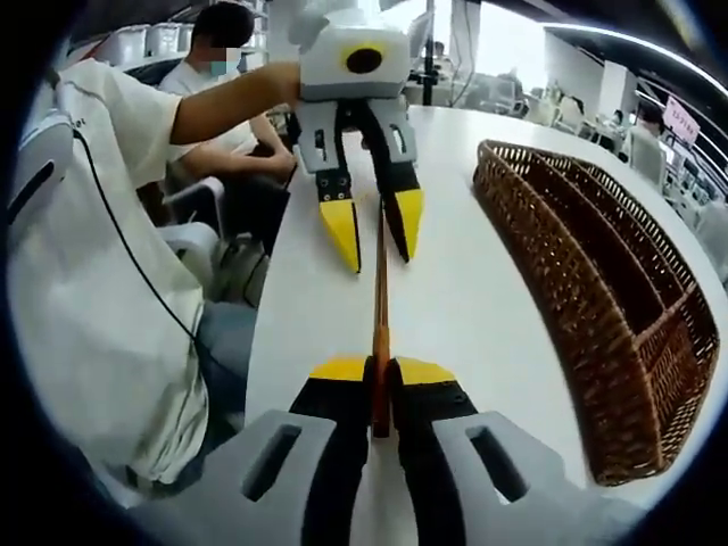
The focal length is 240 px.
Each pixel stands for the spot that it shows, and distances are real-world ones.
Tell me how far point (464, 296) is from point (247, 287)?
101.9 cm

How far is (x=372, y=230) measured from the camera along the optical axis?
199 millimetres

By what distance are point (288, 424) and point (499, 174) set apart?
0.798 ft

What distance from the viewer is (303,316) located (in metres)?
0.139

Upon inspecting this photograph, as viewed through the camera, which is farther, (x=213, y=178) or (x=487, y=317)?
(x=213, y=178)

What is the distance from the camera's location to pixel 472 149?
365 millimetres

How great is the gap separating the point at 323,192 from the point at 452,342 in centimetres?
12.3

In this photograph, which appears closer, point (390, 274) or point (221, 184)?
point (390, 274)

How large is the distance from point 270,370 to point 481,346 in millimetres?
123

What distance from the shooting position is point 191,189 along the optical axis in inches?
21.66

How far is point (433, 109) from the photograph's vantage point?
0.626 m

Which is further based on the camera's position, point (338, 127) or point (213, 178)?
point (213, 178)

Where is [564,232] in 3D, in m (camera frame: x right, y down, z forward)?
(0.127, -0.014, 0.126)

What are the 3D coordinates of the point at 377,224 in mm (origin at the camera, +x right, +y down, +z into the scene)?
(0, -25, 204)

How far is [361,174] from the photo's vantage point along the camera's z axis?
271mm

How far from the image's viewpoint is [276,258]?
17.4cm

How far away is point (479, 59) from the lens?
244.4 centimetres
